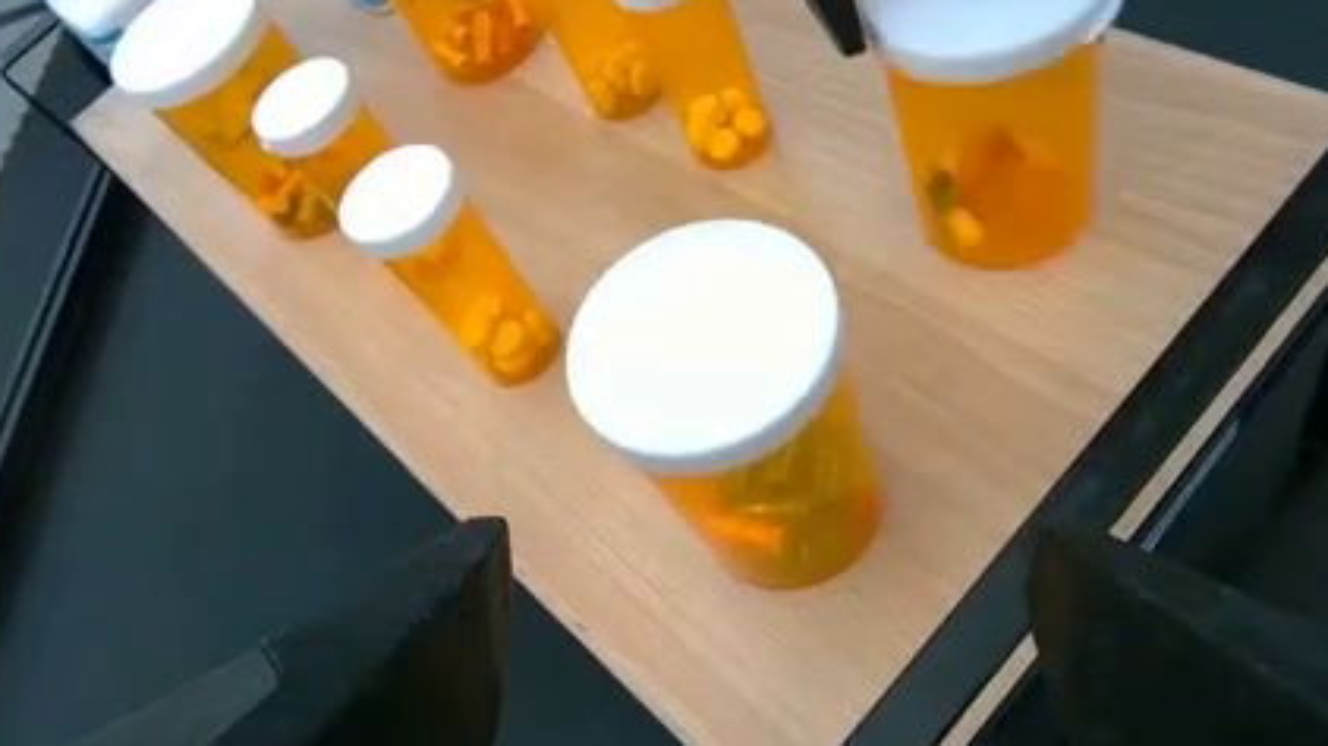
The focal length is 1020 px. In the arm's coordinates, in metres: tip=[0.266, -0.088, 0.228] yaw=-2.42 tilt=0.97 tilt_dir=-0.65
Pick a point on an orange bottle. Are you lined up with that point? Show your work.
Orange bottle: pixel (1002, 70)
Spot straight below the gripper: (843, 725)
Offset right in the picture ≈ 0.042 m
Offset up in the picture ≈ 0.101 m
Picture right, in the arm's axes = (cos(yaw), sin(yaw)) = (cos(-2.42), sin(-2.42)) = (-0.751, -0.661)
Picture up, in the arm's axes = (-sin(yaw), cos(yaw)) = (0.661, -0.751)
Move = offset right × picture right + offset up × picture up = 0.042 × (-0.751, -0.661) + 0.101 × (0.661, -0.751) = (0.035, -0.104) m
Goal = tip + move = (0.266, -0.088) + (0.035, -0.104) = (0.301, -0.192) m
Distance to move = √(0.035² + (-0.104)²) = 0.110 m
Lined up (within 0.02 m)? 0.110 ≥ 0.02, so no
